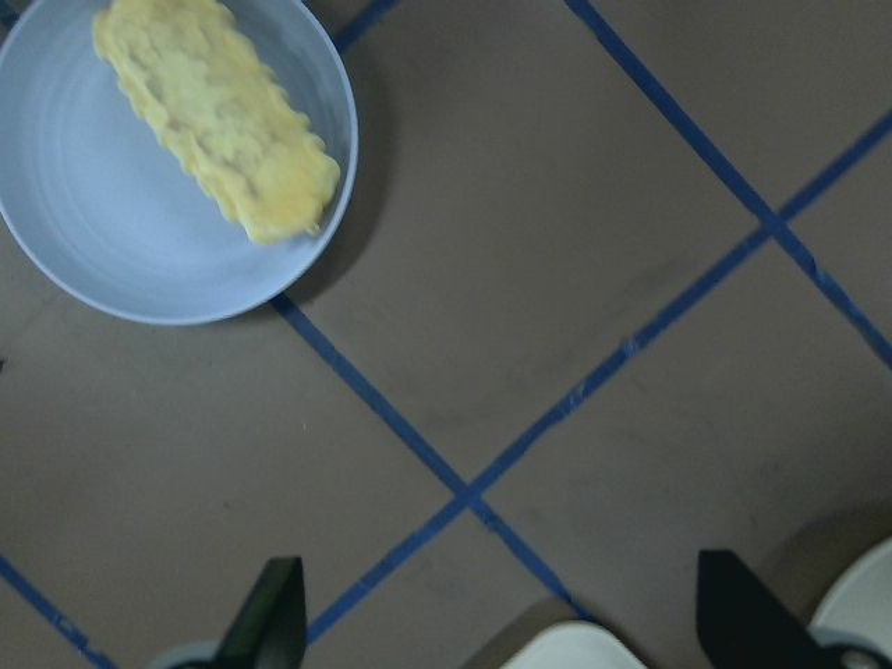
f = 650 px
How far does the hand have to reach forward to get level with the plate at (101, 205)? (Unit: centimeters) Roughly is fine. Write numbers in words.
twenty-two centimetres
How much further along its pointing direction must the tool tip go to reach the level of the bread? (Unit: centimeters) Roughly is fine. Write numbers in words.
eighteen centimetres
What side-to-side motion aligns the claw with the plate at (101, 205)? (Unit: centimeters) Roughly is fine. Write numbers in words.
left: twenty-one centimetres
